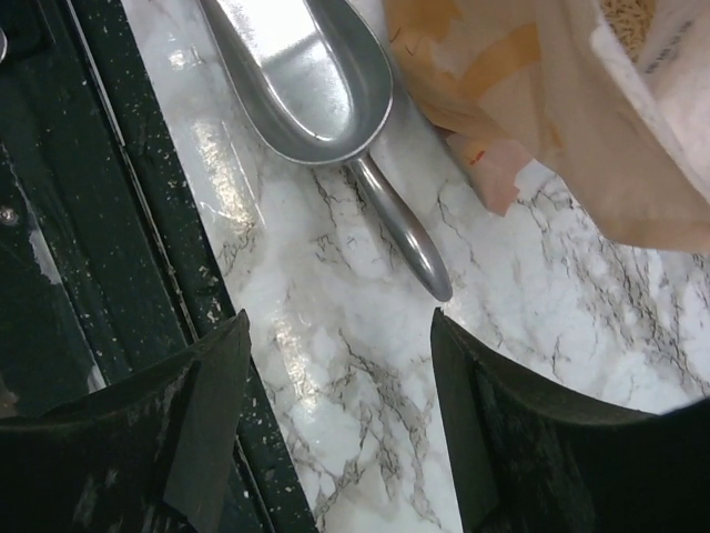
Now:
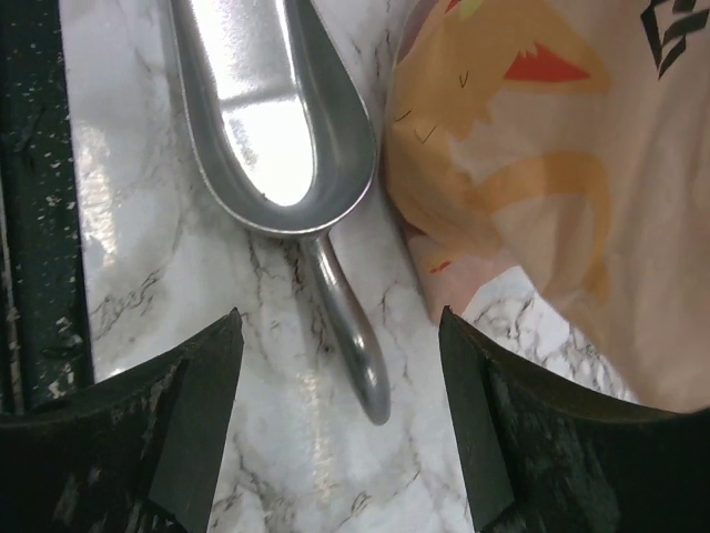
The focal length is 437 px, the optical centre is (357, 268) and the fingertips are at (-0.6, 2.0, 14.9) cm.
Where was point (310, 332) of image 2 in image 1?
[381, 239]
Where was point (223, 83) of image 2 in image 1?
[260, 53]
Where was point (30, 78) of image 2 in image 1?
[133, 97]
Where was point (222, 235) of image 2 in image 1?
[292, 178]
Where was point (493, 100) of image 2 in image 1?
out of view
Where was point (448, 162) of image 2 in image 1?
[433, 66]
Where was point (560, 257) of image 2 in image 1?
[538, 124]
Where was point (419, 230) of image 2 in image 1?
[446, 129]
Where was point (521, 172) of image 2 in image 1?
[494, 56]
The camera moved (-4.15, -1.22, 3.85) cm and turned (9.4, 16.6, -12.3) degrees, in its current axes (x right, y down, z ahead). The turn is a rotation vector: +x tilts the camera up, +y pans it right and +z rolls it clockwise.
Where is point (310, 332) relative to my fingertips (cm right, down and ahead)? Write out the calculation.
In image 1: (381, 239)
Lens distortion: small
Corrected for the turn = (381, 239) rotated by (-9.4, -16.6, 12.3) degrees = (251, 303)
Parallax in x = 251 - 310 = -59 px
Pixels from centre = 251 - 357 = -106 px
Depth = (focal length * move right - pixels from centre * move ahead) / parallax = (437 * (-4.15) - (-106) * 3.85) / (-59) = (-1813.55 - (-408.1)) / (-59) = -1405.45 / (-59) = 23.8 cm
Right of the camera = (x - centre x) * depth / focal length = (310 - 357) * 23.8 / 437 = -2.6 cm
Down from the camera = (y - centre y) * depth / focal length = (332 - 268) * 23.8 / 437 = 3.5 cm
Offset = (right, down, depth) - fingertips = (-2.6, 3.5, 23.8) - (-0.6, 2.0, 14.9) = (-2.0, 1.5, 8.9) cm
Between the fingers? no
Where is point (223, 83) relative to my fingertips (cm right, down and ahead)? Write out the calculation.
In image 1: (260, 53)
Lens distortion: small
Corrected for the turn = (260, 53) rotated by (-9.4, -16.6, 12.3) degrees = (172, 91)
Parallax in x = 172 - 223 = -51 px
Pixels from centre = 172 - 357 = -185 px
Depth = (focal length * move right - pixels from centre * move ahead) / parallax = (437 * (-4.15) - (-185) * 3.85) / (-51) = (-1813.55 - (-712.25)) / (-51) = -1101.3 / (-51) = 21.6 cm
Right of the camera = (x - centre x) * depth / focal length = (223 - 357) * 21.6 / 437 = -6.6 cm
Down from the camera = (y - centre y) * depth / focal length = (83 - 268) * 21.6 / 437 = -9.1 cm
Offset = (right, down, depth) - fingertips = (-6.6, -9.1, 21.6) - (-0.6, 2.0, 14.9) = (-6.0, -11.1, 6.7) cm
Between the fingers? no
